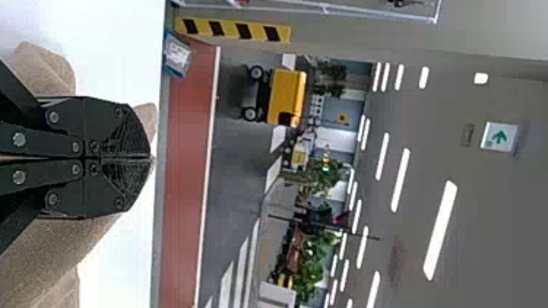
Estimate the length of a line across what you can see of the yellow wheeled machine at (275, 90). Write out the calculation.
True size: about 69.5 cm
Endpoints: (270, 122), (279, 69)
Size in pixels = sqrt((279 - 270)^2 + (122 - 69)^2) = 54 px
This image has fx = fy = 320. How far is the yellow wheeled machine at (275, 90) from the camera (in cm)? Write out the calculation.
Depth = focal length * true size / size in pixels = 320 * 69.5 / 54 = 411.9 cm
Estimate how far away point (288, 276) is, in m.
9.913
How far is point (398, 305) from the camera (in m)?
5.065
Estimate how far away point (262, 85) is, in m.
4.298
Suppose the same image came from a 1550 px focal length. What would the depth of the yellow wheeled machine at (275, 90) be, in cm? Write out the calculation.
Depth = focal length * true size / size in pixels = 1550 * 69.5 / 54 = 1994.9 cm
